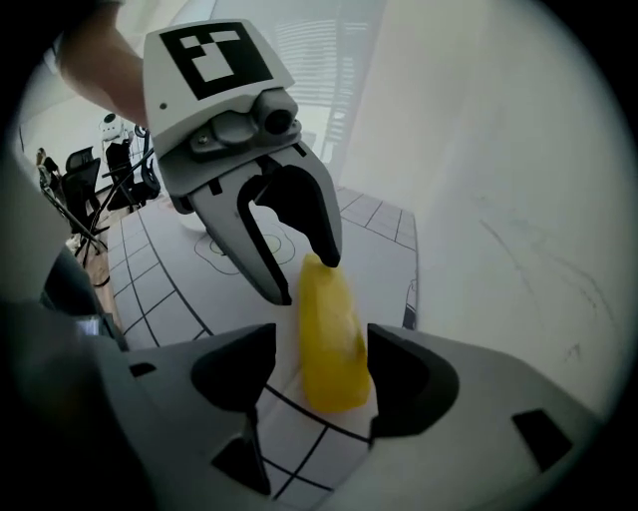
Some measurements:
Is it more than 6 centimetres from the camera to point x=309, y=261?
yes
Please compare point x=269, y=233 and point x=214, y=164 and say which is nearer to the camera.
point x=214, y=164
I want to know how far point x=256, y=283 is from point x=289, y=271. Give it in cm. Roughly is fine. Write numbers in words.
eight centimetres
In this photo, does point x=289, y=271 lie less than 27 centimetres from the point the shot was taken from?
yes
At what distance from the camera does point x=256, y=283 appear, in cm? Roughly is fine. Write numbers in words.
ten centimetres
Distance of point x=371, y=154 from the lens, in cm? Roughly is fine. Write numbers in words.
forty centimetres
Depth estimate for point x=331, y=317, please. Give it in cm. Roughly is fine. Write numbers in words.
nine centimetres
